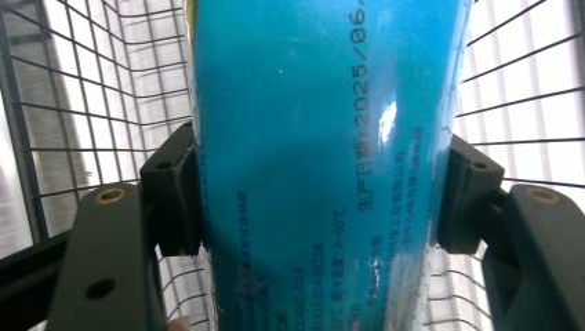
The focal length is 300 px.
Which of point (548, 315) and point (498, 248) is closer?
point (548, 315)

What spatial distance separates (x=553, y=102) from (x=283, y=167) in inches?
12.07

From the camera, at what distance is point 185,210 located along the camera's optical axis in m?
0.082

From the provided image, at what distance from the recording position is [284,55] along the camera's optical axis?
5.6cm

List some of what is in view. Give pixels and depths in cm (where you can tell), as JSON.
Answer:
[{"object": "basket", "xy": [88, 88]}, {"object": "blue cylinder", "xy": [324, 166], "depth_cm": 6.2}]

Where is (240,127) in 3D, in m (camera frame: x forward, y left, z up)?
(0.063, 0.011, 0.008)

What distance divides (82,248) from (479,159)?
0.100 metres

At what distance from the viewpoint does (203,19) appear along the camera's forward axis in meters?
0.061

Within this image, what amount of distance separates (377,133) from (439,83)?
0.018m

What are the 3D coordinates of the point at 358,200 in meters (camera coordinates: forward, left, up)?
(0.065, -0.014, -0.008)

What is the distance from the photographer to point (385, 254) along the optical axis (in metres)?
0.070

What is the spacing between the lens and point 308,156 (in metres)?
0.062

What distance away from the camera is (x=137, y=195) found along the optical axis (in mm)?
76

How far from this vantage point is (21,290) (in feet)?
0.203

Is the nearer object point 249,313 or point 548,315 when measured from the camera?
point 548,315

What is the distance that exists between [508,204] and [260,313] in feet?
0.221

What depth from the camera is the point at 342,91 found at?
5.8 centimetres

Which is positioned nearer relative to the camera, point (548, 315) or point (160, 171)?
point (548, 315)
